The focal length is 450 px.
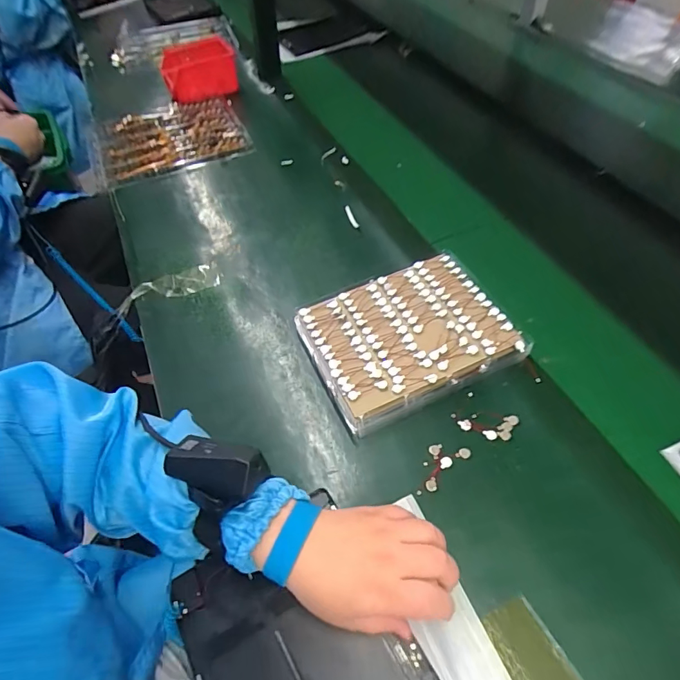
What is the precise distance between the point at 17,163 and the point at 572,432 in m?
0.92

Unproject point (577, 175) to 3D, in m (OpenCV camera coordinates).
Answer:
(0.408, -0.283, 0.770)

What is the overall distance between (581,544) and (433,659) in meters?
0.15

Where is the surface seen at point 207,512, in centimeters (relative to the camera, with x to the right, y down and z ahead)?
(-9.6, 12.5, 32.4)

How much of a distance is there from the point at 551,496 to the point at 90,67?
4.429ft

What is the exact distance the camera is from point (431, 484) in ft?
1.37

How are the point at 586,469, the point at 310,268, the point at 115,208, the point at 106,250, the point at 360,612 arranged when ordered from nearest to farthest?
the point at 360,612, the point at 586,469, the point at 310,268, the point at 115,208, the point at 106,250

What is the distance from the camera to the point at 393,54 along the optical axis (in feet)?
3.54

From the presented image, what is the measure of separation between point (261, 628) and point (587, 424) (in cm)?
35.4

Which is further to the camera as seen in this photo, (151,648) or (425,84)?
(425,84)

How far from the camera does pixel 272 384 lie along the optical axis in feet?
1.63

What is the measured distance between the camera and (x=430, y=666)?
0.33 m

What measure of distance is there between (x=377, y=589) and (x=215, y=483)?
13.1cm

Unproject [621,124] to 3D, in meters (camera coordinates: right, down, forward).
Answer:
(0.657, -0.504, 1.049)

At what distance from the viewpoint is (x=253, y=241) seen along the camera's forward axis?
644 mm

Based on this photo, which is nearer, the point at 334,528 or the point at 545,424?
the point at 334,528

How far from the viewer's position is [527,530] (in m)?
0.39

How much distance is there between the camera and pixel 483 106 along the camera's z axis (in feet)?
4.12

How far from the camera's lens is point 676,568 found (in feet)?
1.17

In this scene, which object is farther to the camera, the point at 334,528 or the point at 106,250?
the point at 106,250

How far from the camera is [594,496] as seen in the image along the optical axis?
1.313 feet

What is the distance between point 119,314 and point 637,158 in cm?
119.6

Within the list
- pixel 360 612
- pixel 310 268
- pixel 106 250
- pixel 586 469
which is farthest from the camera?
pixel 106 250
